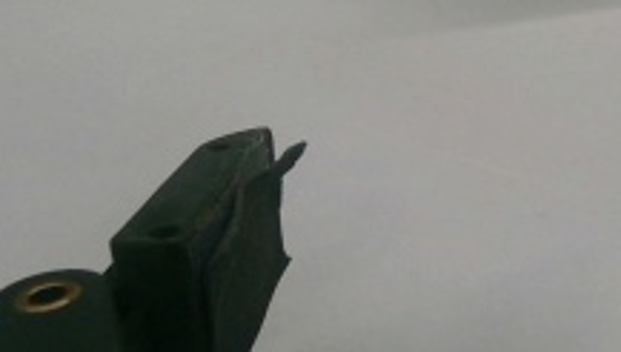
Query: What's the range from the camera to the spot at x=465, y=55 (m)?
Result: Maybe 0.237 m.
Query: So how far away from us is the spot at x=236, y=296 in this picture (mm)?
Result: It's 88 mm away.
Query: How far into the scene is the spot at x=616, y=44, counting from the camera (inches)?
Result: It's about 9.9 in away.
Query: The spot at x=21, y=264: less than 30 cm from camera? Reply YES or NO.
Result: YES.
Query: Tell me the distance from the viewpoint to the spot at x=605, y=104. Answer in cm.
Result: It's roughly 22.0 cm from the lens.
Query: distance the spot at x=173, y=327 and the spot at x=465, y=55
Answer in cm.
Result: Approximately 18.7 cm.
